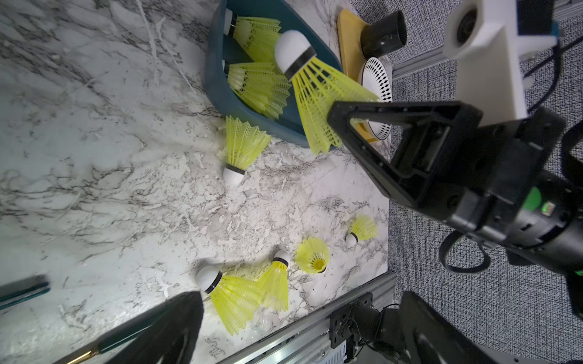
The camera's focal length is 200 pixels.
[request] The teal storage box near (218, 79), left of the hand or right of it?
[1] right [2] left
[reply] 2
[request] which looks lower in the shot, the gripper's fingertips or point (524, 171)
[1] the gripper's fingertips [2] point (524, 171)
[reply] 1
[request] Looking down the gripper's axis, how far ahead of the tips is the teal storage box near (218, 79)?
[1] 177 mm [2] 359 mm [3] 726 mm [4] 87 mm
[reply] 1
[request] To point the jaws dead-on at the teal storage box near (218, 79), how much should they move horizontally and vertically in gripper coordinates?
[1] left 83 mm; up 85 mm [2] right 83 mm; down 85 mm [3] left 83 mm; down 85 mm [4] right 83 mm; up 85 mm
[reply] 1
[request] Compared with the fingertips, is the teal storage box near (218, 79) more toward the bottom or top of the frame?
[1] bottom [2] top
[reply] 2
